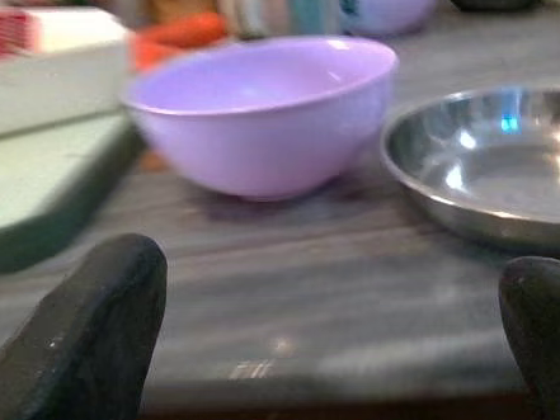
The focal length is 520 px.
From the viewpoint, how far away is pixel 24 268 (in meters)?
0.268

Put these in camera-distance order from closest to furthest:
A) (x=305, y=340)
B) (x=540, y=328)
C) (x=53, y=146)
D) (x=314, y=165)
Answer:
(x=540, y=328)
(x=305, y=340)
(x=314, y=165)
(x=53, y=146)

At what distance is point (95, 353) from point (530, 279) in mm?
71

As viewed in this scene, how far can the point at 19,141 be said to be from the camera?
0.387 m

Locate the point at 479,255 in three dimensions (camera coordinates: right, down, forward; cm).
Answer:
(8.9, 2.0, 22.8)

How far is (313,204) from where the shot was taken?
0.953 feet

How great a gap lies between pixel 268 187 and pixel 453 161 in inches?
3.93

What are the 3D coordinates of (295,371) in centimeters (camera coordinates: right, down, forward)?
(0.6, 6.0, 19.2)

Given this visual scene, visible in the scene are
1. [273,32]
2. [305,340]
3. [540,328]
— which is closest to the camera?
[540,328]

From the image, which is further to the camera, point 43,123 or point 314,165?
point 43,123

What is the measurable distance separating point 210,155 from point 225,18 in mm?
507

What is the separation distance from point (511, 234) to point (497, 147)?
0.087m

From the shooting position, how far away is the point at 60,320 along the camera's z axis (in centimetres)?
6.8

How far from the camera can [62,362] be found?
0.062 m

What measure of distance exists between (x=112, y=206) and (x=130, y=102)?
9.5 cm

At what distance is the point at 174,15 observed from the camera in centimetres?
73.5

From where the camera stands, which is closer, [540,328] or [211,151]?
[540,328]

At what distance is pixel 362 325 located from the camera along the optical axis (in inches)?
8.14

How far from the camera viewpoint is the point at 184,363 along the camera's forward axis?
0.668ft

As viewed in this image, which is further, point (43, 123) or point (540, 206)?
point (43, 123)

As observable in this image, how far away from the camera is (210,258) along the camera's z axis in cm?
26.3

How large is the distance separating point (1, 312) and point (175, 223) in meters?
0.097

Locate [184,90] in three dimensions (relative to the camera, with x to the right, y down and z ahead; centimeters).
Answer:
(-5.7, -7.2, 32.2)
